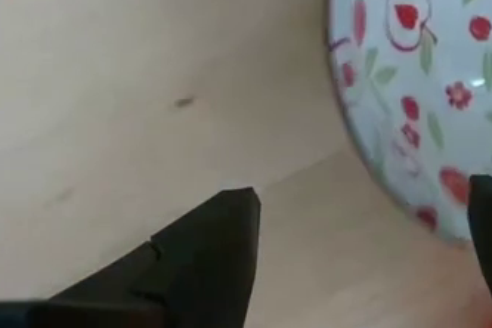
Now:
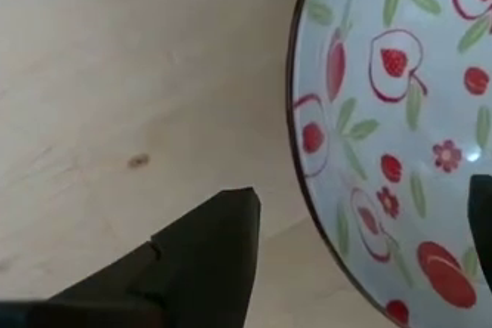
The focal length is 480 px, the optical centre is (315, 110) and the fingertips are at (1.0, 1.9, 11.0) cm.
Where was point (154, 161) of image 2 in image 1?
[199, 102]
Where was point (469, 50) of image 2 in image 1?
[472, 1]
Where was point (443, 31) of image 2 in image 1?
out of view
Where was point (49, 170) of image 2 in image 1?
[103, 112]
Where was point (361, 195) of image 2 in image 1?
[389, 127]
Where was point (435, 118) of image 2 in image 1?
[445, 64]
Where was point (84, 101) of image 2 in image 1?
[135, 49]
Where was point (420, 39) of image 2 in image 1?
out of view
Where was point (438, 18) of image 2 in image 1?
out of view
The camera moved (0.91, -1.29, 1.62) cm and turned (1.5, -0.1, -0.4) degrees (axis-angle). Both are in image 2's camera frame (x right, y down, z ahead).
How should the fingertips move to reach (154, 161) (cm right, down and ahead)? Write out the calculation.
In image 1: (199, 102)
Lens distortion: small
With the camera's turn undone = (199, 102) rotated by (-1.5, 0.1, 0.4) degrees = (200, 114)
Shift in y = 114 - 161 = -47 px
Pixels from centre = 114 - 110 = 4 px
Depth = (focal length · move down - pixels from centre · move ahead) / shift = (480 · (-1.29) - 4 · 1.62) / (-47) = (-619.2 - 6.48) / (-47) = -625.68 / (-47) = 13.3 cm
Right of the camera = (x - centre x) · depth / focal length = (154 - 315) · 13.3 / 480 = -4.5 cm
Down from the camera = (y - centre y) · depth / focal length = (161 - 110) · 13.3 / 480 = 1.4 cm
From the fingertips = (right, down, depth) - fingertips = (-4.5, 1.4, 13.3) - (1.0, 1.9, 11.0) = (-5.5, -0.5, 2.3) cm
Would closing now pinch that exact spot? no
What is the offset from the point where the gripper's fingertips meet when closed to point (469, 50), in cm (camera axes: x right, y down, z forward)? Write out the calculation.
In image 1: (472, 1)
Lens distortion: small
With the camera's turn undone = (472, 1) rotated by (-1.5, 0.1, 0.4) degrees = (473, 15)
Shift in y = 15 - 50 = -35 px
Pixels from centre = 15 - 110 = -95 px
Depth = (focal length · move down - pixels from centre · move ahead) / shift = (480 · (-1.29) - (-95) · 1.62) / (-35) = (-619.2 - (-153.9)) / (-35) = -465.3 / (-35) = 13.3 cm
Right of the camera = (x - centre x) · depth / focal length = (469 - 315) · 13.3 / 480 = 4.3 cm
Down from the camera = (y - centre y) · depth / focal length = (50 - 110) · 13.3 / 480 = -1.7 cm
From the fingertips = (right, down, depth) - fingertips = (4.3, -1.7, 13.3) - (1.0, 1.9, 11.0) = (3.3, -3.6, 2.3) cm
Would closing now pinch that exact spot? no
